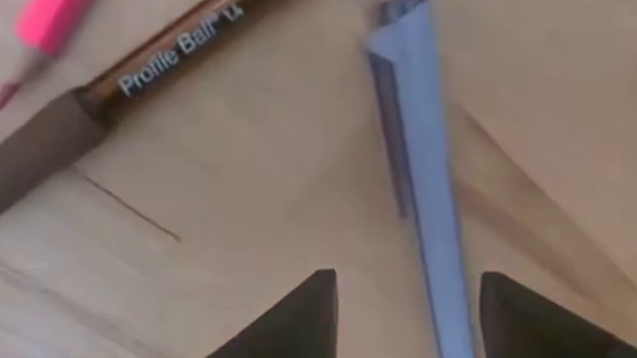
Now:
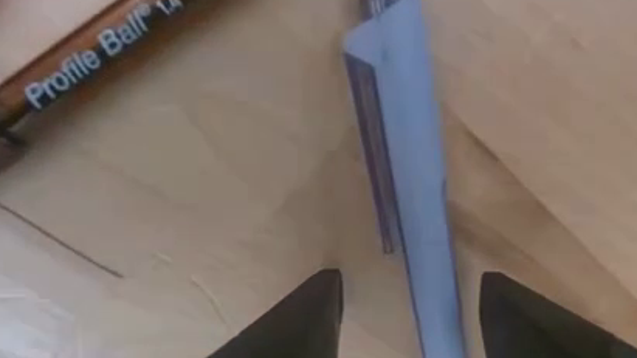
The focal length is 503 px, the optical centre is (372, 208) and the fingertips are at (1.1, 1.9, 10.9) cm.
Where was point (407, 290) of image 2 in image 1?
[419, 251]
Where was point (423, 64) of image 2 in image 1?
[433, 61]
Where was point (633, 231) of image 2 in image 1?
[609, 203]
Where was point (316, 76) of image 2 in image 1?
[346, 71]
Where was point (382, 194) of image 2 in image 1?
[398, 169]
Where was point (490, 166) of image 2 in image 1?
[487, 146]
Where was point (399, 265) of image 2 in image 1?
[411, 233]
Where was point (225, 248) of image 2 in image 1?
[268, 217]
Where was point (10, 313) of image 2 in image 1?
[89, 271]
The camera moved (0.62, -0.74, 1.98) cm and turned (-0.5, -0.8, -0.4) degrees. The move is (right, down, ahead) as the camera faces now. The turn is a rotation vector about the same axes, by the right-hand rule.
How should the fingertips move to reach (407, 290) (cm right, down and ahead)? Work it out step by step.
In image 1: (419, 251)
Lens distortion: small
Corrected for the turn = (419, 251) rotated by (0.5, 0.8, 0.4) degrees = (426, 247)
Parallax in y = 247 − 290 = -43 px
Pixels from centre = 247 − 208 = 39 px
Depth = (focal length × move down − pixels from centre × move ahead) / parallax = (503 × (-0.74) − 39 × 1.98) / (-43) = (-372.22 − 77.22) / (-43) = -449.44 / (-43) = 10.5 cm
Right of the camera = (x − centre x) × depth / focal length = (407 − 372) × 10.5 / 503 = 0.7 cm
Down from the camera = (y − centre y) × depth / focal length = (290 − 208) × 10.5 / 503 = 1.7 cm
From the fingertips = (right, down, depth) − fingertips = (0.7, 1.7, 10.5) − (1.1, 1.9, 10.9) = (-0.4, -0.2, -0.4) cm
Is that point where the fingertips would close? yes
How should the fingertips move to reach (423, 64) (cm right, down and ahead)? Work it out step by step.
In image 1: (433, 61)
Lens distortion: small
Corrected for the turn = (433, 61) rotated by (0.5, 0.8, 0.4) degrees = (441, 56)
Parallax in x = 441 − 423 = 18 px
Pixels from centre = 441 − 372 = 69 px
Depth = (focal length × move right − pixels from centre × move ahead) / parallax = (503 × 0.62 − 69 × 1.98) / 18 = (311.86 − 136.62) / 18 = 175.24 / 18 = 9.7 cm
Right of the camera = (x − centre x) × depth / focal length = (423 − 372) × 9.7 / 503 = 1.0 cm
Down from the camera = (y − centre y) × depth / focal length = (64 − 208) × 9.7 / 503 = -2.8 cm
From the fingertips = (right, down, depth) − fingertips = (1.0, -2.8, 9.7) − (1.1, 1.9, 10.9) = (-0.1, -4.7, -1.2) cm
Is that point where the fingertips would close? no
